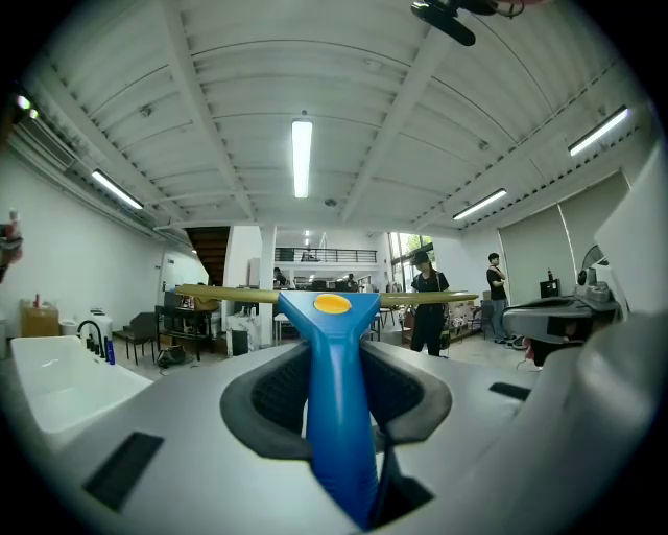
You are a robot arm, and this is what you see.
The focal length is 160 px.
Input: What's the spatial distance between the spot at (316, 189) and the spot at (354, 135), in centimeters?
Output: My estimate is 125.9 cm.
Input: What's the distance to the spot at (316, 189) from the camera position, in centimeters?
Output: The depth is 274.9 cm.
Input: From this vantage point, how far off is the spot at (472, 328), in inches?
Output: That's 123.3 in.
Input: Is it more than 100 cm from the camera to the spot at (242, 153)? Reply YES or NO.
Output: YES
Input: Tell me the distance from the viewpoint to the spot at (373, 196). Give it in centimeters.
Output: It's roughly 302.0 cm from the lens.
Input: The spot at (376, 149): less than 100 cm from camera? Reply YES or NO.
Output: NO
